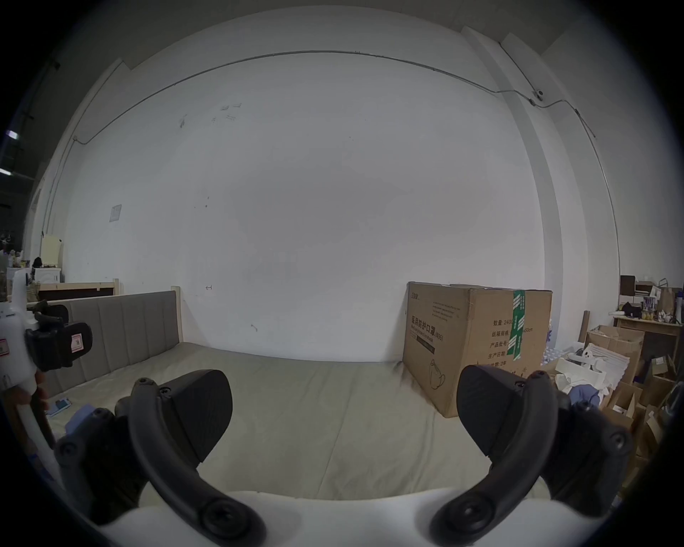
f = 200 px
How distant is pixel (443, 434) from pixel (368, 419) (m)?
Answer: Close to 0.272 meters.
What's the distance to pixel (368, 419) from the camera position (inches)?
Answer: 23.6 inches or so.
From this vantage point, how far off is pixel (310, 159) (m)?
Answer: Close to 1.169 meters.
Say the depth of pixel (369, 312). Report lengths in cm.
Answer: 118.1 centimeters, roughly.
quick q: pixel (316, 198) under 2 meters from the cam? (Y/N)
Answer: Y
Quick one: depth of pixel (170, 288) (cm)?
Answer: Around 110.5 centimeters.
